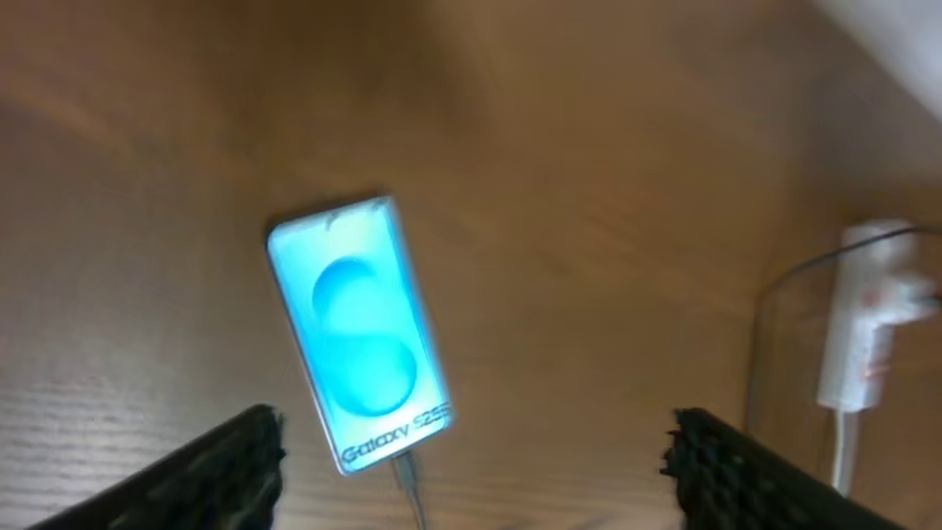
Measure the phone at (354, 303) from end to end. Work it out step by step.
True span ~ 14.8 cm
Edge pixels: (325, 211), (402, 451)
Apparent span = sqrt((402 - 325)**2 + (451 - 211)**2) = 252 px
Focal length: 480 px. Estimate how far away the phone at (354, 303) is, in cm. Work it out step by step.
Depth = focal length * true span / apparent span = 480 * 14.8 / 252 = 28.2 cm
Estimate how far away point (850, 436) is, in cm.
57.2
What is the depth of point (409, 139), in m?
0.286
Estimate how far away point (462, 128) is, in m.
0.302
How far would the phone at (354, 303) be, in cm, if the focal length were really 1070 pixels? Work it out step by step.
Depth = focal length * true span / apparent span = 1070 * 14.8 / 252 = 62.8 cm
